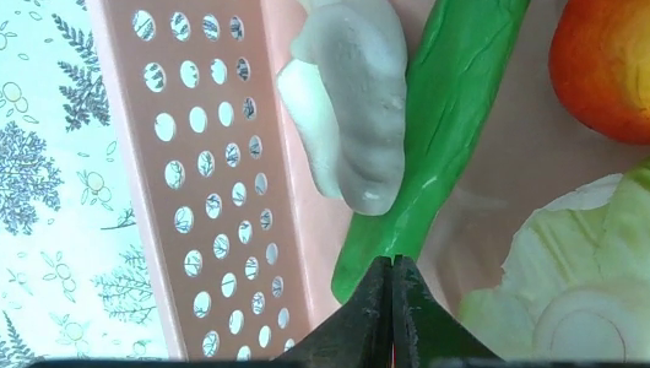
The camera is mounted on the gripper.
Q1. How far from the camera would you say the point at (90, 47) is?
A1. 26.1 cm.

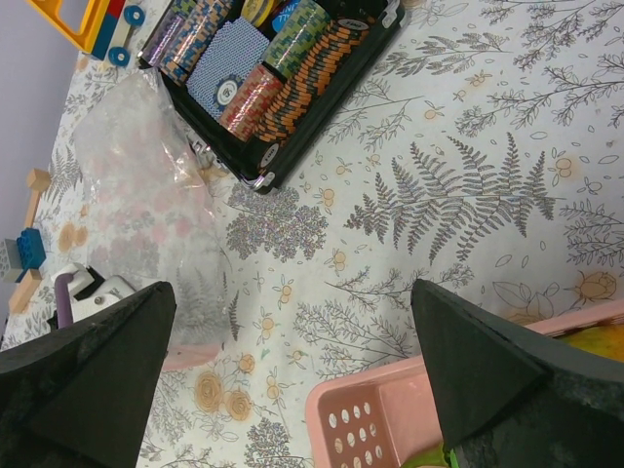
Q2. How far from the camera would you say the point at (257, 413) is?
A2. 37.9 cm.

